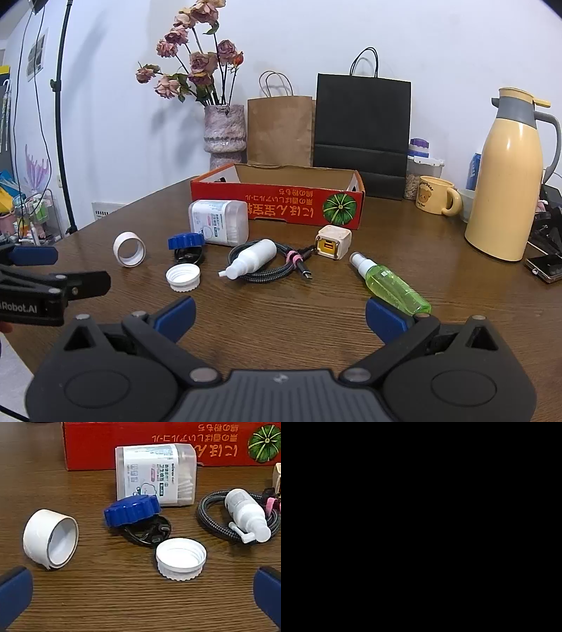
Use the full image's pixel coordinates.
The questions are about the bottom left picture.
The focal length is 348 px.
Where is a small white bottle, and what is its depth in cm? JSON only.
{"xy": [246, 520], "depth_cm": 29.9}
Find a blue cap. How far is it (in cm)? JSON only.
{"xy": [133, 511], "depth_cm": 31.2}
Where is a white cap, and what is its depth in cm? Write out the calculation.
Position in the image: (181, 558)
Edges: (155, 559), (206, 559)
Span in the image = 206 - 155 = 51 px
Actual span ≈ 4.1 cm
Distance from the camera = focal length · actual span / span in the image = 348 · 4.1 / 51 = 28.0 cm
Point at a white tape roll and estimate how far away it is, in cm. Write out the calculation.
Position in the image: (49, 538)
Edges: (41, 565), (58, 512)
Span in the image = √((58 - 41)² + (565 - 512)²) = 56 px
Actual span ≈ 4.6 cm
Distance from the camera = focal length · actual span / span in the image = 348 · 4.6 / 56 = 28.6 cm
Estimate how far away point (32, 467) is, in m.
0.494
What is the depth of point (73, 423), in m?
0.446
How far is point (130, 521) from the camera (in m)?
0.313
